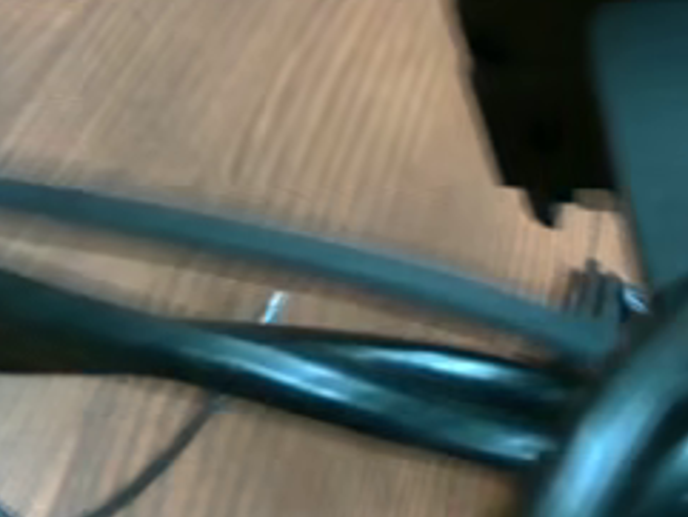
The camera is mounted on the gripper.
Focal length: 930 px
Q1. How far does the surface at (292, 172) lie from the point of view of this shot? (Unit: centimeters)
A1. About 47.6 cm.

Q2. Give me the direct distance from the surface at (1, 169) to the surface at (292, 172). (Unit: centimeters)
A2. About 13.7 cm.

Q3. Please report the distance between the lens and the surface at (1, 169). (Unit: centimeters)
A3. About 40.0 cm.

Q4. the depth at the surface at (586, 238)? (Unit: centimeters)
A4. About 57.2 cm.

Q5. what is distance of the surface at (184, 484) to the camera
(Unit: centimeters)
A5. About 37.2 cm.

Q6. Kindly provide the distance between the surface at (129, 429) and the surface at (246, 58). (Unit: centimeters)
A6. About 21.3 cm.

